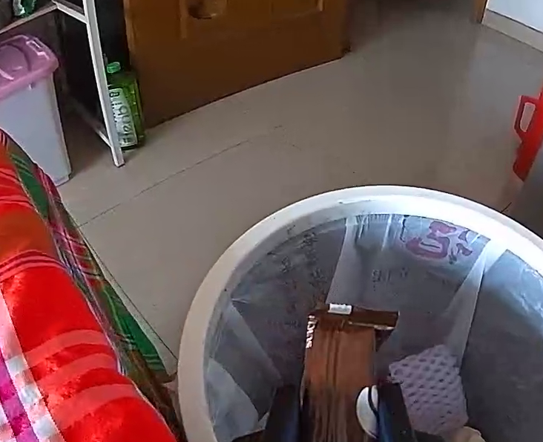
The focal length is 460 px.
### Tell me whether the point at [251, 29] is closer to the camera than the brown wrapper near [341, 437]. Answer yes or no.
no

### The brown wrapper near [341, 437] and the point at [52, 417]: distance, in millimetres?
104 millimetres

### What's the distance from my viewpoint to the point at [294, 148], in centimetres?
116.0 centimetres

